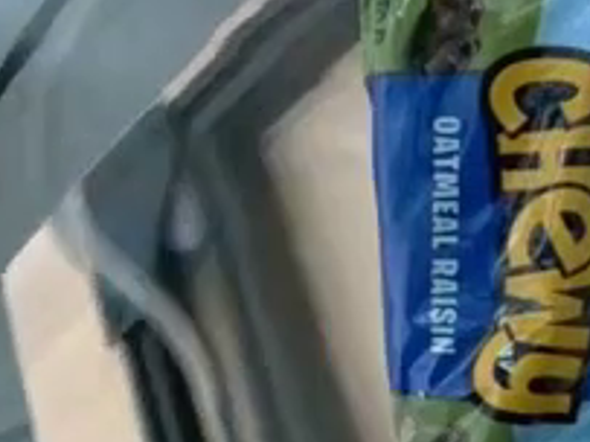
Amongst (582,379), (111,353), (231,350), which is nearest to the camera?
(582,379)

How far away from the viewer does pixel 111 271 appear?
331 mm

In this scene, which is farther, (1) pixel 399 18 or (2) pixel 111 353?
(2) pixel 111 353

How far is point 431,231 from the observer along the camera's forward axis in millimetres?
84

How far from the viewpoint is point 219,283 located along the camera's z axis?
0.969ft

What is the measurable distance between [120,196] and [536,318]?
25.9cm

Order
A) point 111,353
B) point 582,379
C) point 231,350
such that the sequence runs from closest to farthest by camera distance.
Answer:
1. point 582,379
2. point 231,350
3. point 111,353

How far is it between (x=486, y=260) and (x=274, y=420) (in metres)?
0.20

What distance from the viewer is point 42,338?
0.40 m

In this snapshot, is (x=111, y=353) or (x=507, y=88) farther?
(x=111, y=353)

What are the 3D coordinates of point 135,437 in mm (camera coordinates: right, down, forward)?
(-56, 78, 342)

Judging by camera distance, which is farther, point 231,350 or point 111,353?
point 111,353

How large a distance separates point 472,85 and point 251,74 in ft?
0.70

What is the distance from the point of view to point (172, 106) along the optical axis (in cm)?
30.7

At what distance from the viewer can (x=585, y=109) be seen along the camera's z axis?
79mm

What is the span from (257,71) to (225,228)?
4.7 centimetres

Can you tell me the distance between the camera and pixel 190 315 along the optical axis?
306 mm

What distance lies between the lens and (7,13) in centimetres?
237.0

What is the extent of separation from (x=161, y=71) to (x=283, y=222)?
2.50 inches

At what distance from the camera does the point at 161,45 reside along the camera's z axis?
31.4cm

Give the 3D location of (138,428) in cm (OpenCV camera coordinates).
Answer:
(-5.1, 6.9, 31.5)

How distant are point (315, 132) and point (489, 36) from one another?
0.20 metres

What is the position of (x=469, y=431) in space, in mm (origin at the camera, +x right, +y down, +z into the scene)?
(16, 19, 81)
